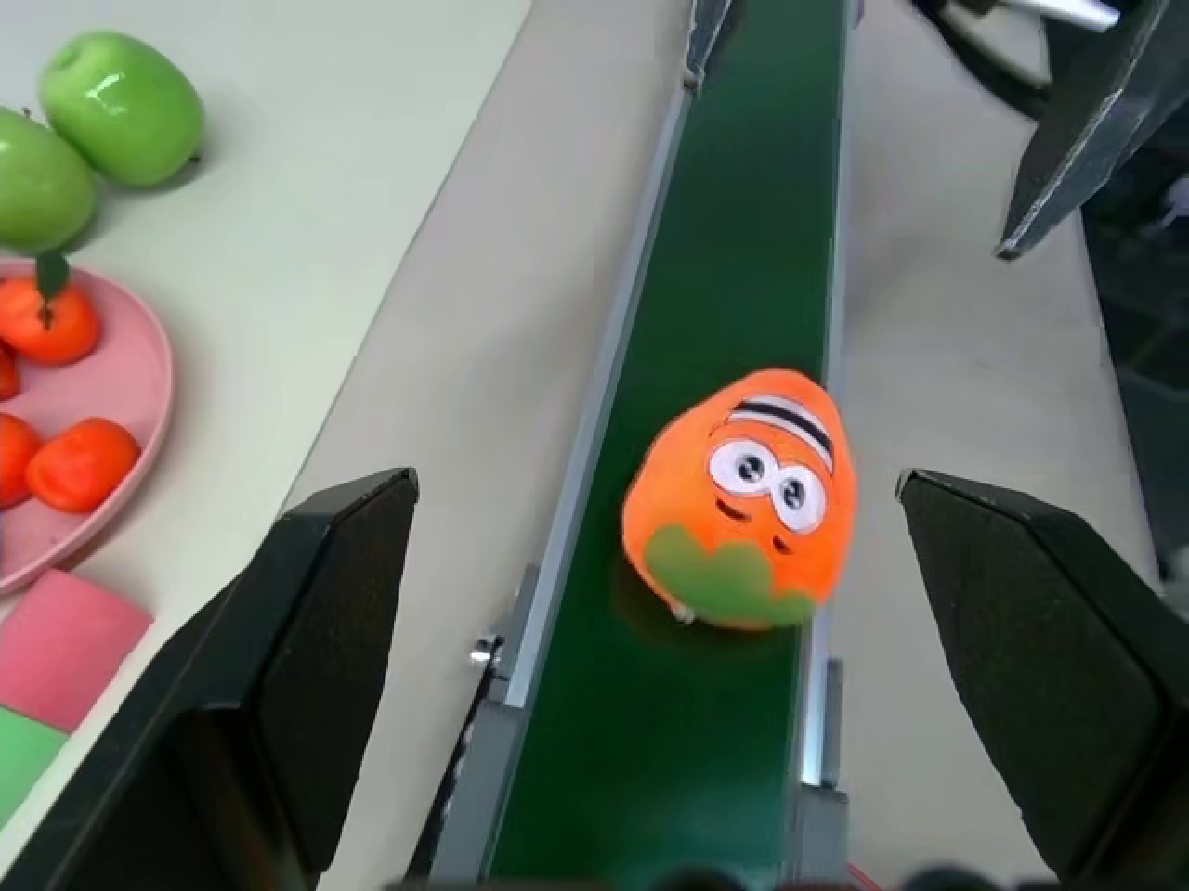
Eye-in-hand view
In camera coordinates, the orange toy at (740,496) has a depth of 19.6 centimeters.
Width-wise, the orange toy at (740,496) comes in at 6.6 centimeters.
